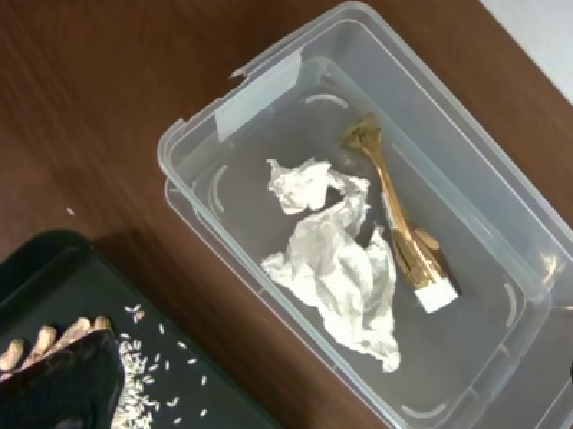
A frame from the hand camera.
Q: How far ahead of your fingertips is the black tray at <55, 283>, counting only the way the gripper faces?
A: roughly 0.199 metres
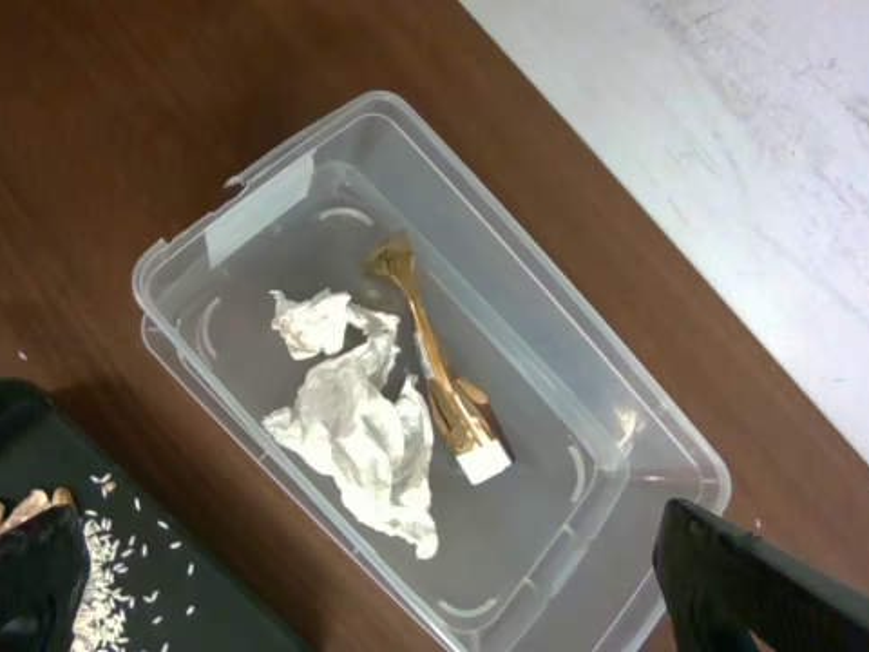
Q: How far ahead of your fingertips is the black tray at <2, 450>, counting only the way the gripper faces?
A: roughly 0.198 metres
